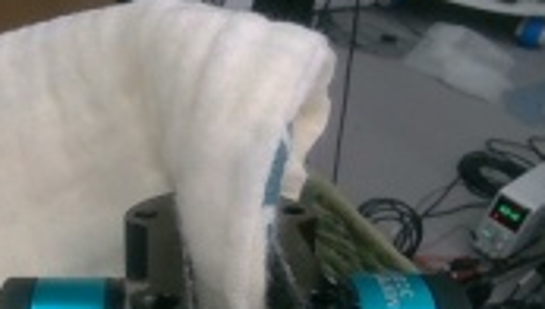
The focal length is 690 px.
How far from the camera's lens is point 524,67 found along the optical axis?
2.56 meters

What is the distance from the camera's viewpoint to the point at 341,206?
0.29 m

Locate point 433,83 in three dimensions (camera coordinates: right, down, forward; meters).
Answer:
(0.486, -0.214, 2.318)

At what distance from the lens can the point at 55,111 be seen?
15.1 cm

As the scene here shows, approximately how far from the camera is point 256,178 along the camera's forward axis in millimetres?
94

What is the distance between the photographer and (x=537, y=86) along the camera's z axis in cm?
244.7

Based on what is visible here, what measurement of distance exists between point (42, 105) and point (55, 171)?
0.61 inches

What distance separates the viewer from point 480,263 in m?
1.55

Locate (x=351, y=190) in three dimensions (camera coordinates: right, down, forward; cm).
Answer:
(18.3, 9.3, 174.0)

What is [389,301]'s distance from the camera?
0.264 feet

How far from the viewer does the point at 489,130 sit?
214.1 centimetres

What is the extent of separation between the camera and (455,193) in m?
1.81

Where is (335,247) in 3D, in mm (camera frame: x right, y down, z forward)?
(25, 40, 297)

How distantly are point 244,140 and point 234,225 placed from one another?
1.3 cm
